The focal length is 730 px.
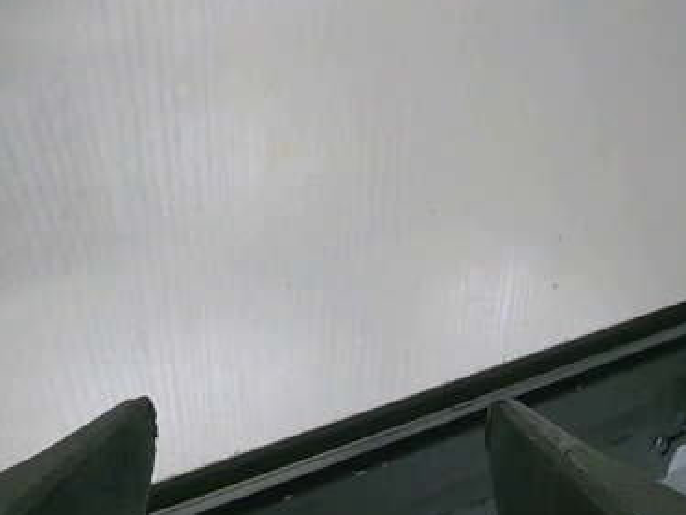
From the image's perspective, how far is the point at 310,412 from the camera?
1.072ft

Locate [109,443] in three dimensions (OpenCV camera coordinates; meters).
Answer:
(-0.039, 0.031, 0.117)

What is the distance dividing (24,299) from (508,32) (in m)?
0.202

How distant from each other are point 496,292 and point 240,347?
133 millimetres

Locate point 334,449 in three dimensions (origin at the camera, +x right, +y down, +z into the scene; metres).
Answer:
(-0.004, 0.094, 0.347)

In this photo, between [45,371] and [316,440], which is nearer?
[45,371]

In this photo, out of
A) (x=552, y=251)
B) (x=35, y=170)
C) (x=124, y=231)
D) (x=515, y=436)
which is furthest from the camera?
(x=552, y=251)

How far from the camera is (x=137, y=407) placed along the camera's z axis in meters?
0.137

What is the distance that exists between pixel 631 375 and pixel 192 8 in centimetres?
34.9

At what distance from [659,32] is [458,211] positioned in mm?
118

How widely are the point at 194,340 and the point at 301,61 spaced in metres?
0.110

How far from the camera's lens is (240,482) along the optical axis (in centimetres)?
32.6

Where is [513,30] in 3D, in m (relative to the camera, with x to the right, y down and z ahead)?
(0.065, -0.086, 0.287)

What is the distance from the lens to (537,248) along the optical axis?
35.3cm

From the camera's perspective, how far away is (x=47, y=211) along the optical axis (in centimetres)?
22.7

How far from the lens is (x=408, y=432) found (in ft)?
1.212

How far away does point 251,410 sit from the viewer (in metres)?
0.308

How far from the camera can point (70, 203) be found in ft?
0.755

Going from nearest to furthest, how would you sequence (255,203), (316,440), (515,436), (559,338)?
(515,436), (255,203), (316,440), (559,338)

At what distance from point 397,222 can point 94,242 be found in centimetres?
12.2

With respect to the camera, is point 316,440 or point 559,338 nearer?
point 316,440

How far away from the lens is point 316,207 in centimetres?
27.8

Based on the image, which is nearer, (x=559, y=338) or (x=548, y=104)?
(x=548, y=104)
